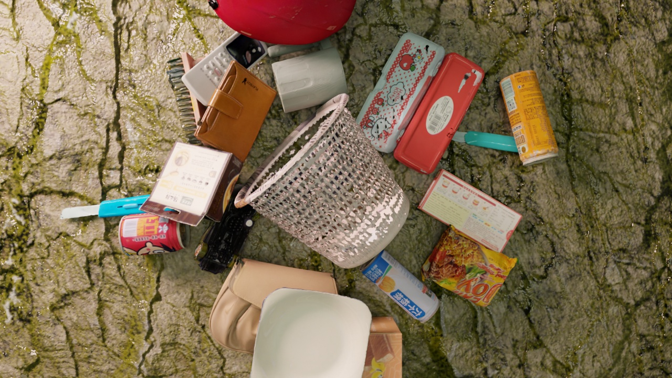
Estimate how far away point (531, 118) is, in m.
0.749
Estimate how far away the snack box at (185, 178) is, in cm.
74.5
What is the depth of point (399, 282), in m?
0.764
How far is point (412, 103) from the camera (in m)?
0.767
